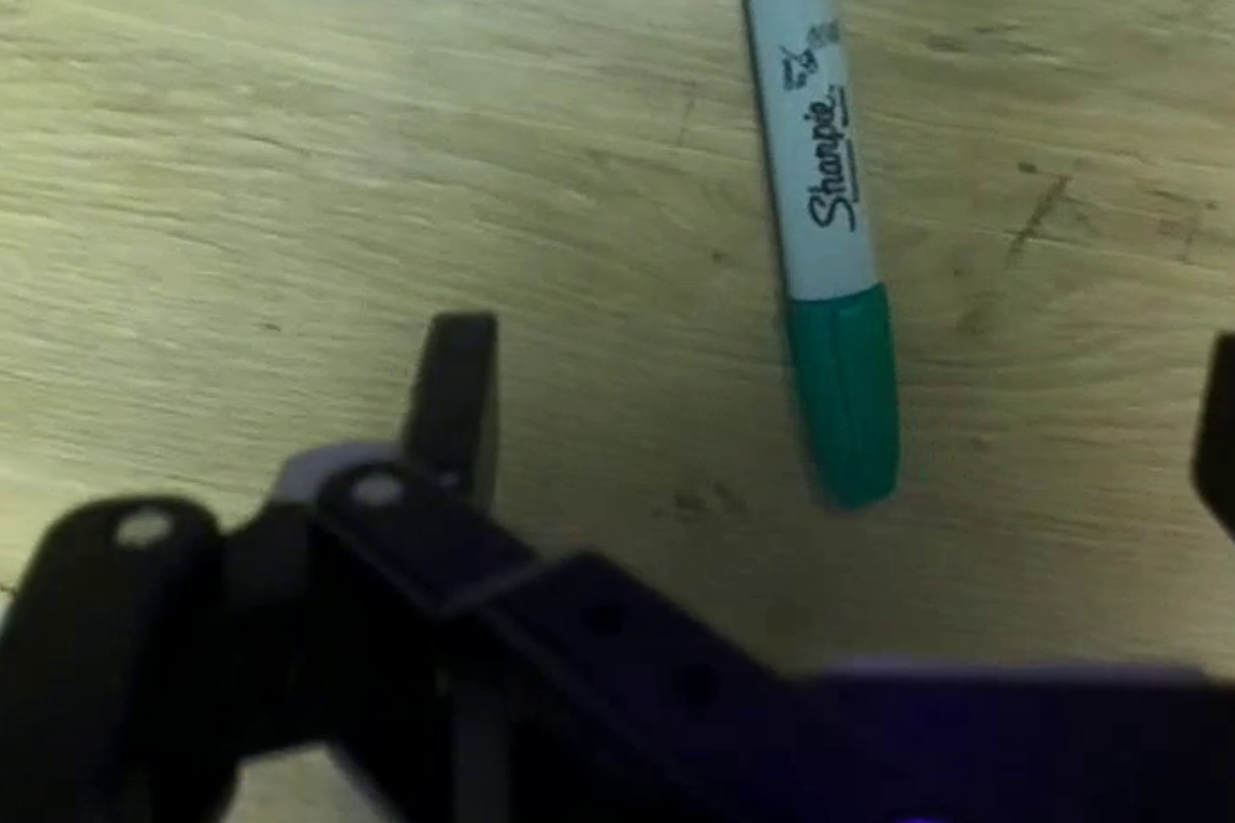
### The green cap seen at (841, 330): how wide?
2.2 centimeters.

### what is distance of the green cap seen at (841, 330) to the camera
29.8 centimeters.

